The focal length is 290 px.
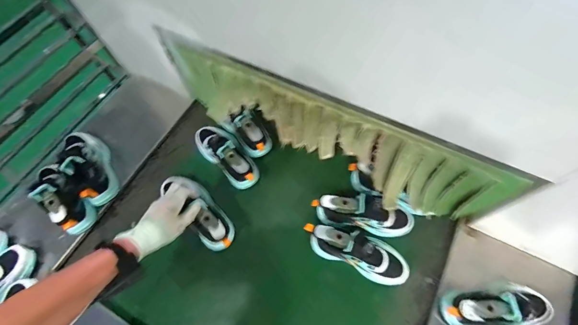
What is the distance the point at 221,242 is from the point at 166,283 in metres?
0.140

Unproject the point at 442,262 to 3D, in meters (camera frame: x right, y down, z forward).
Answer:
(0.346, 0.225, 0.663)

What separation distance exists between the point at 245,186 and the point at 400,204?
1.218 ft

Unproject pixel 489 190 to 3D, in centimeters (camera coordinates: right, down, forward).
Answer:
(38.0, 5.3, 55.8)

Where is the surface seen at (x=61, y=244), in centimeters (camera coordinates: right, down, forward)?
(-52.8, 19.0, 68.4)

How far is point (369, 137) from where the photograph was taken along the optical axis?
632mm

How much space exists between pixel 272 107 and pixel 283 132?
0.073 meters

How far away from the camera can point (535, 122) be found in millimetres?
504

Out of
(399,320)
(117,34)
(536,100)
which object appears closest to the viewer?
(536,100)

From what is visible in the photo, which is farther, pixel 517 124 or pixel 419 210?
pixel 419 210

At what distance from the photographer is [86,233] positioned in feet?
2.373

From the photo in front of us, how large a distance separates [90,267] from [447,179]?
2.138 feet

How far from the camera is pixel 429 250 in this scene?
68.5 cm

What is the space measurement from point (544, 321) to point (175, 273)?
75.2 cm

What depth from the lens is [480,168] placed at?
0.526m

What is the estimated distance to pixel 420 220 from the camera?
750 mm

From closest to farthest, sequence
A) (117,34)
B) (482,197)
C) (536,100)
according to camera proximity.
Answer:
(536,100) < (482,197) < (117,34)

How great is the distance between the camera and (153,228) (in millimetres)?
553

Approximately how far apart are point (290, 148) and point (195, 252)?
338 millimetres

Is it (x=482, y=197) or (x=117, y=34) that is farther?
(x=117, y=34)

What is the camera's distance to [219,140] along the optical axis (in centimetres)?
71.8

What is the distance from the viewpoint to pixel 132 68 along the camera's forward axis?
1119mm

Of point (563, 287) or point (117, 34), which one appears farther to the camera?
point (117, 34)
